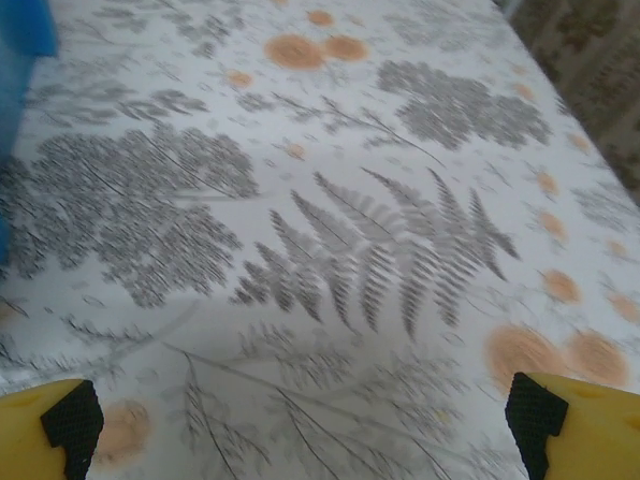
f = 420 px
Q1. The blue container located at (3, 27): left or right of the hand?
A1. left

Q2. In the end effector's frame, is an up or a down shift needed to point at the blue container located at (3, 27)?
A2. up

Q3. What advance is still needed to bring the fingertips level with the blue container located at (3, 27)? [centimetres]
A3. roughly 14.8 cm

